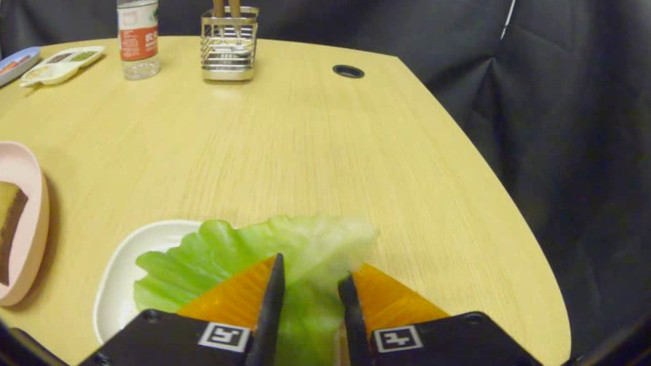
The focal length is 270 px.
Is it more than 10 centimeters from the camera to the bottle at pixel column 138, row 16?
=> yes
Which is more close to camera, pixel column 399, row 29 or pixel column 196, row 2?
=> pixel column 196, row 2
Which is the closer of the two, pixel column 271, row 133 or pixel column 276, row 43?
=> pixel column 271, row 133
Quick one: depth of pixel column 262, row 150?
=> 27.7 centimeters
